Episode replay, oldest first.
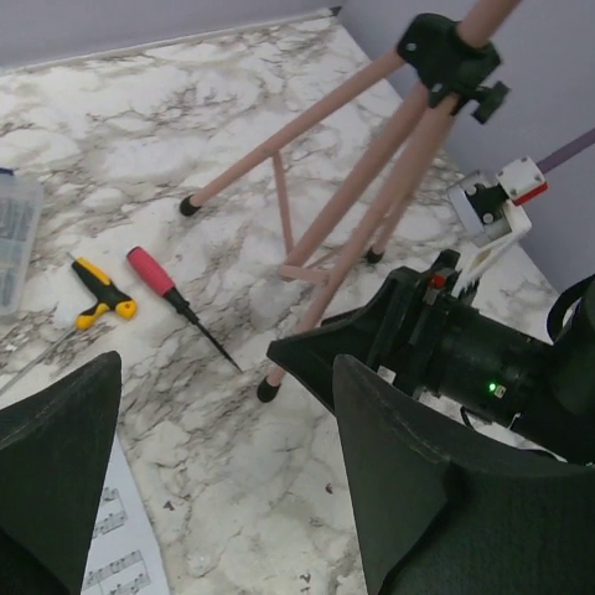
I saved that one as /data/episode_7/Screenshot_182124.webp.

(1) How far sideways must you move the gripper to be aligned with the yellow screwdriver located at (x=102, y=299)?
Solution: Left 13.1 centimeters
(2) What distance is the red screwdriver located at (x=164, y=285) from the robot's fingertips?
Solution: 34.0 centimeters
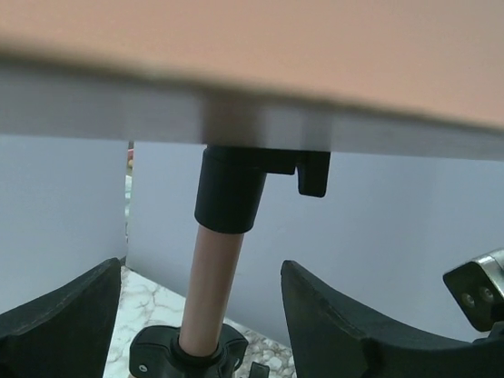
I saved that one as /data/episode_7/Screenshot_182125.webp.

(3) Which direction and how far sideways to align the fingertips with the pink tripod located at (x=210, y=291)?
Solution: Right 0.4 centimeters
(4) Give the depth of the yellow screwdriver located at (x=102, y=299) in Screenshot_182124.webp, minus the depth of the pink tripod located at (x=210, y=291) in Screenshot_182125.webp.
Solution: 30.5 centimeters
